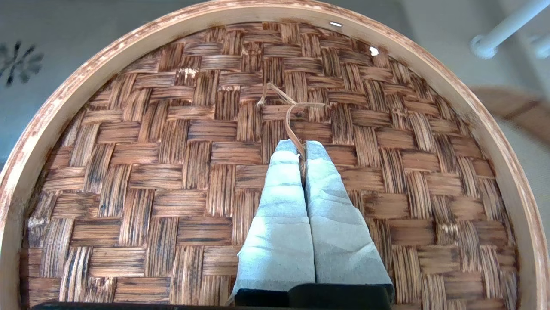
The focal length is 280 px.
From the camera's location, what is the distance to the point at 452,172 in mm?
159

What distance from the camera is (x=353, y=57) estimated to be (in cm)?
18.7

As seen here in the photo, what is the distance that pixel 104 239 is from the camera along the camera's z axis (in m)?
0.13

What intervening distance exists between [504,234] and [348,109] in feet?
0.35

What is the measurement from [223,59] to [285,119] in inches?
2.23

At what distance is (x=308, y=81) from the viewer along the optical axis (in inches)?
6.91

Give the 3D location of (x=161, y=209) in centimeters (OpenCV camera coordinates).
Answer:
(-5.8, 2.5, 13.9)

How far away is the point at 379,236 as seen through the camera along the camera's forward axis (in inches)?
5.81

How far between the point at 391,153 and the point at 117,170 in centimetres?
15.1

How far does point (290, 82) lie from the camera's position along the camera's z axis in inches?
6.83

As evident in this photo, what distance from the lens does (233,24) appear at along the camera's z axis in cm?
19.1

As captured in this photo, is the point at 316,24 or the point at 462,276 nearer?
the point at 462,276

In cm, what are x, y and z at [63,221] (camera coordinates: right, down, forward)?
(-10.5, 3.1, 13.6)

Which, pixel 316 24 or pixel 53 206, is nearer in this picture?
pixel 53 206

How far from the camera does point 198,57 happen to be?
0.18 m

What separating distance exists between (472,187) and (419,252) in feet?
0.17

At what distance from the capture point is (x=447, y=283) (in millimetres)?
142

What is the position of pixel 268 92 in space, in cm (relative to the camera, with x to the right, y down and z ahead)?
(-0.5, -4.0, 17.0)

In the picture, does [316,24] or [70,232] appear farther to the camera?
[316,24]

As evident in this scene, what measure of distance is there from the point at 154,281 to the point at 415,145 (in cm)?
15.7

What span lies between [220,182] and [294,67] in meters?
0.09
